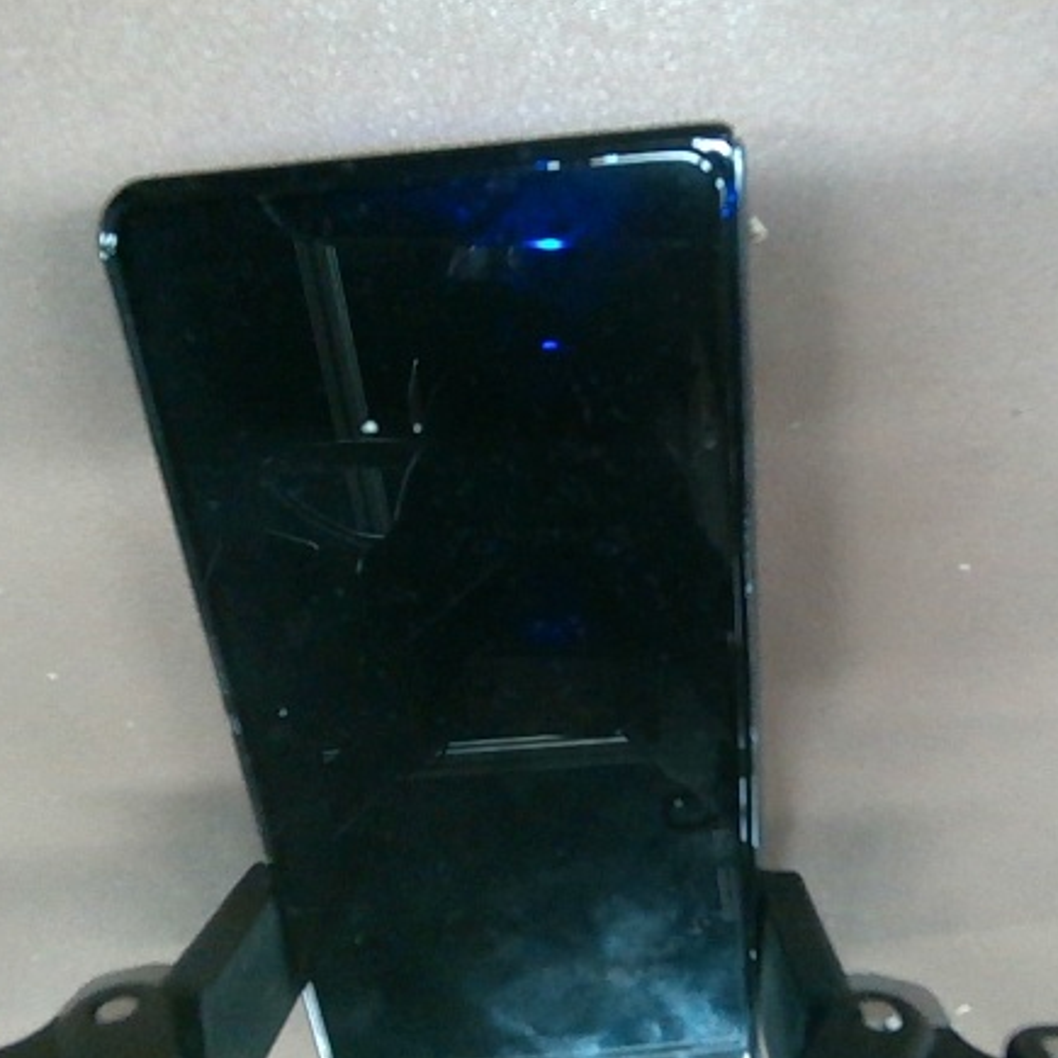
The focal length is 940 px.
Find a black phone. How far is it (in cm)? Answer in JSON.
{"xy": [441, 378], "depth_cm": 10.8}
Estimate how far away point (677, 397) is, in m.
0.11
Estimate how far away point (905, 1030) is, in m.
0.11
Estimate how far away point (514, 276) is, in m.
0.10
